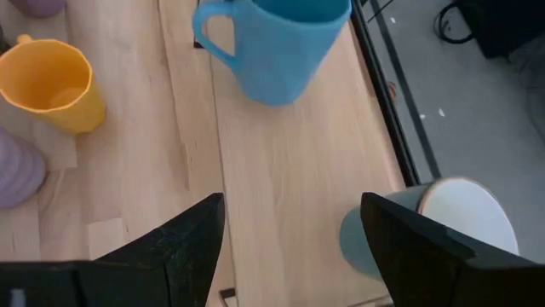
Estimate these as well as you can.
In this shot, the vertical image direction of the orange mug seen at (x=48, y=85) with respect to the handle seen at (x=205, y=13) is down.
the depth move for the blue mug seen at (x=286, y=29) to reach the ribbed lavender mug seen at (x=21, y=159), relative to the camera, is farther
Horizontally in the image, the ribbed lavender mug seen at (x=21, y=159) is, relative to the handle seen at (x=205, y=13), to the left.
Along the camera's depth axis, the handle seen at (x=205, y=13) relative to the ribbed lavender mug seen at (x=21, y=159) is closer.
